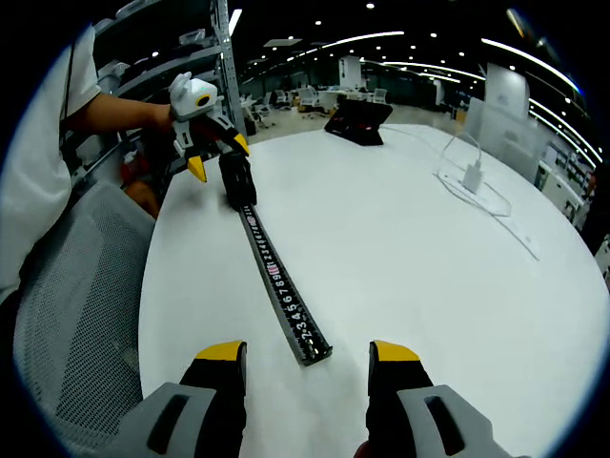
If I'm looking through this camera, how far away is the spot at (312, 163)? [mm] 412
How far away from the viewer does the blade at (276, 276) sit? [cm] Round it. 20
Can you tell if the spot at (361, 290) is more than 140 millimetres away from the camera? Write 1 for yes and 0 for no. 1
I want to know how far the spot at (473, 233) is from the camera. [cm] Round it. 23
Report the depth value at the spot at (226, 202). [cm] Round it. 33
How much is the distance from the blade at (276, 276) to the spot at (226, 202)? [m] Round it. 0.20
